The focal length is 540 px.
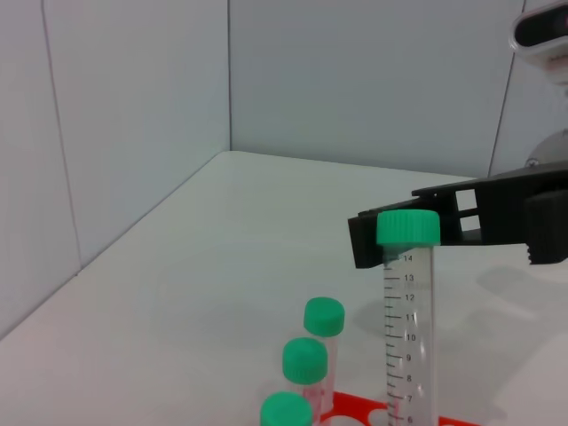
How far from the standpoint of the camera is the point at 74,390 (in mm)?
371

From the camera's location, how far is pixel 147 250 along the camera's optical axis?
539mm

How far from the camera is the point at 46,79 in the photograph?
410 millimetres

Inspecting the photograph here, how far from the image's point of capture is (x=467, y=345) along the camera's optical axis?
0.430 meters

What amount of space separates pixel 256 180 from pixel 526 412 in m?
0.432

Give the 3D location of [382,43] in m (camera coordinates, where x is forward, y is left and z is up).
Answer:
(0.710, -0.137, 0.224)

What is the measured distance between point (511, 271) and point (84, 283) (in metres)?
0.402

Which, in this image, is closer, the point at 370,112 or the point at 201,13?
the point at 201,13

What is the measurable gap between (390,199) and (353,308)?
240mm

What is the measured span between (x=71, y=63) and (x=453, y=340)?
37.6cm

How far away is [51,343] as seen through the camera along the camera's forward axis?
0.414 meters

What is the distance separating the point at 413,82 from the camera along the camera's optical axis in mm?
723

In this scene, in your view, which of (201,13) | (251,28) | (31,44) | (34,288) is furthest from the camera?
(251,28)

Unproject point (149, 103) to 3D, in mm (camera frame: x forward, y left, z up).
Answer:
(565, 134, 117)

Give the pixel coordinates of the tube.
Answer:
(408, 303)

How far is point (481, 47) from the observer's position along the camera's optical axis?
2.261ft

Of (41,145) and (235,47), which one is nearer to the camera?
(41,145)

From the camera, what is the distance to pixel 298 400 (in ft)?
0.713
